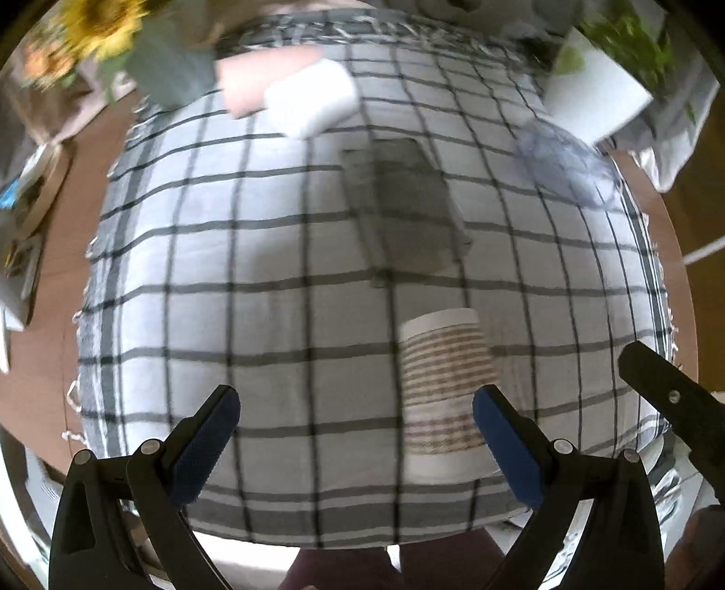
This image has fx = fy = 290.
Q: Which has more distance from the camera: the pink cup at (248, 84) or the paper cup at (444, 390)?
A: the pink cup
Q: What's the straight distance from the pink cup at (248, 84) over to the white cup at (313, 102)?
A: 0.073 metres
Q: Report the depth value at the white cup at (313, 102).
A: 0.196 metres
Q: How far off is the point at (266, 340) from whoever took this picture?
A: 0.192 metres
Q: Give me the depth of the checked cloth at (266, 251).
A: 0.208 metres
Q: How far does the point at (293, 481) lie from the point of view of this shot?
A: 0.167 metres
Q: How much distance separates the camera from the point at (158, 419)?
A: 0.169 metres
